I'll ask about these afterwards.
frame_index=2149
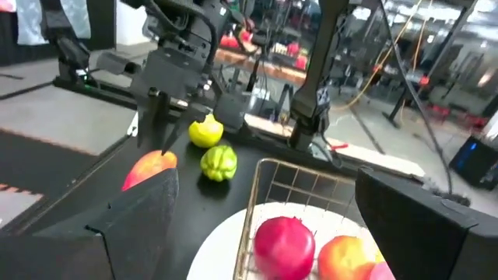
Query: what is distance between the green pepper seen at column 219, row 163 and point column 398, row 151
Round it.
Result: 3.26 metres
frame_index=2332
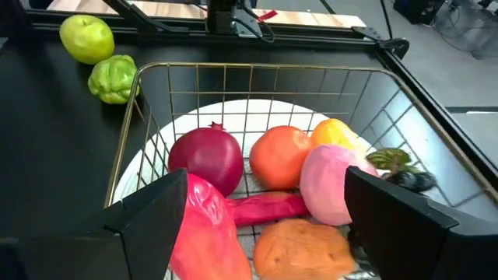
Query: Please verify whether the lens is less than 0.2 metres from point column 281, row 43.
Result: No
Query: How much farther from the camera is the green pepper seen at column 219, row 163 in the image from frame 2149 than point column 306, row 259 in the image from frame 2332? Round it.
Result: 0.22 metres
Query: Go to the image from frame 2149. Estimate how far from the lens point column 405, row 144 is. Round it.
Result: 3.33 metres
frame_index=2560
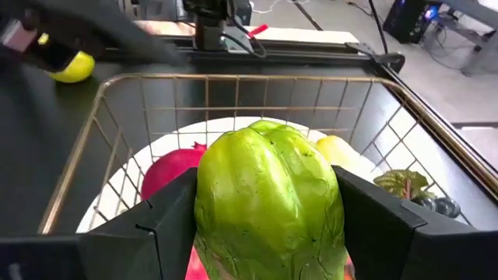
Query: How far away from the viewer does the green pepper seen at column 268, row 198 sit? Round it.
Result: 0.08 metres
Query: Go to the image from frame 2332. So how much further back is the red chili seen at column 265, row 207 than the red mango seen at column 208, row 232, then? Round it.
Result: 0.07 metres
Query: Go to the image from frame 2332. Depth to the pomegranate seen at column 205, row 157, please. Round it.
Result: 0.25 metres
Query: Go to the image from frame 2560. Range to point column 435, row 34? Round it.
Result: 3.01 metres
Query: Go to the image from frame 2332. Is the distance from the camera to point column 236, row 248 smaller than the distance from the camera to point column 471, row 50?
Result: Yes
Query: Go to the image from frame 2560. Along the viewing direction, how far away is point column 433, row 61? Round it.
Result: 2.68 metres
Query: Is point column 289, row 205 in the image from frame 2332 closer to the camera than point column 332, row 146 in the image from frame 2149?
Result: Yes
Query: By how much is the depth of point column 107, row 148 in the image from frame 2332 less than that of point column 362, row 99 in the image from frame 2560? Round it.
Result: 0.14 metres
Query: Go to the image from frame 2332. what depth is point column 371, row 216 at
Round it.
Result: 0.09 metres
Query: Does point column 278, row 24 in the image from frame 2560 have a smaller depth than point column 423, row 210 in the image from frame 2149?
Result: No
